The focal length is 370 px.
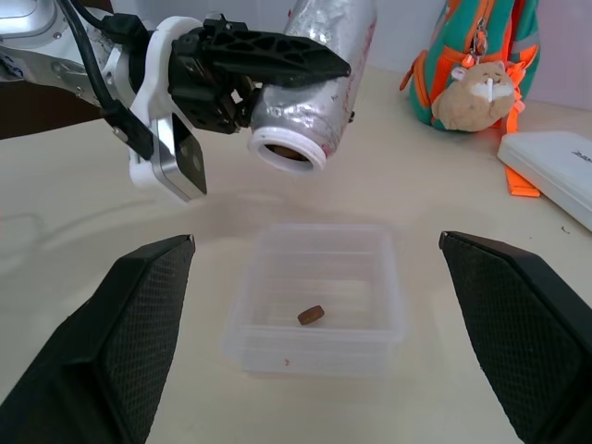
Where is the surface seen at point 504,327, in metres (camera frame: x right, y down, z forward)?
(0.043, 0.022, 0.073)

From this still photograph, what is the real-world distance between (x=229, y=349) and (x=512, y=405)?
0.179m

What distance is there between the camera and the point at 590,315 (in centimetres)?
6.1

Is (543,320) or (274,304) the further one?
(274,304)

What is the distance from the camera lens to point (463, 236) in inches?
3.72

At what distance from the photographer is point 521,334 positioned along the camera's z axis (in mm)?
68

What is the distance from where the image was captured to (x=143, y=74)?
219 millimetres

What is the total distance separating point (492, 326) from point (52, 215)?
42.9 centimetres

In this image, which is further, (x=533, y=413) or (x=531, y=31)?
(x=531, y=31)

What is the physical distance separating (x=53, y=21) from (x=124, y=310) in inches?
9.64

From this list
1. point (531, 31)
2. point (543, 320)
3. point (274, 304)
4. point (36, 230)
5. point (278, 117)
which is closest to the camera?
point (543, 320)

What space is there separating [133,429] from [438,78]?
1.769 ft

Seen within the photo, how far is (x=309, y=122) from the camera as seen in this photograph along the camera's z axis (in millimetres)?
191

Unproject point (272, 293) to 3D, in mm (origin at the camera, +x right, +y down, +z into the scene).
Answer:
(-14, 57, 275)

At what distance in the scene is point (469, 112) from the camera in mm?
431

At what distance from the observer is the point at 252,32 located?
0.196 meters

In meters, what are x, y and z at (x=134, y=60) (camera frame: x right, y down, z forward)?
(-0.094, -0.095, 0.218)

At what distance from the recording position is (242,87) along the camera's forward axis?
0.218 meters

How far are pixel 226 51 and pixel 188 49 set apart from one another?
0.072 feet

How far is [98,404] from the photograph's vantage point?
57 mm

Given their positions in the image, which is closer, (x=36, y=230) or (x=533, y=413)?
(x=533, y=413)

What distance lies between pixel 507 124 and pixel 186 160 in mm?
436

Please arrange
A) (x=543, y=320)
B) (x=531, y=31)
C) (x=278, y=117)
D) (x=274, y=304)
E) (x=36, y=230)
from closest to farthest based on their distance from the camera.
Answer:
(x=543, y=320), (x=278, y=117), (x=274, y=304), (x=36, y=230), (x=531, y=31)
